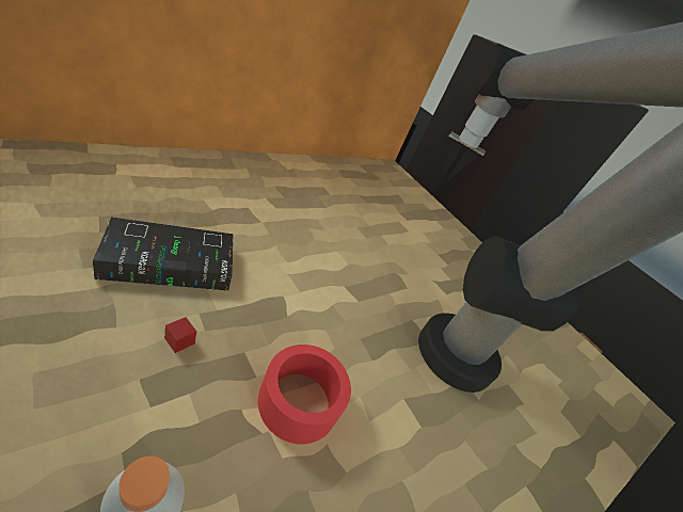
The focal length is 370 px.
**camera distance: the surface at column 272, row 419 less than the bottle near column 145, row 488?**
no

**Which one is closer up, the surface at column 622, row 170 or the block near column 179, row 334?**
the surface at column 622, row 170

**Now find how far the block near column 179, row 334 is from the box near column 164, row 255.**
13.1 cm

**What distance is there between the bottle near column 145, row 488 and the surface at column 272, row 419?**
17.9 cm

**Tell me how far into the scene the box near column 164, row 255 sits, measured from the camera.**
52.3 cm

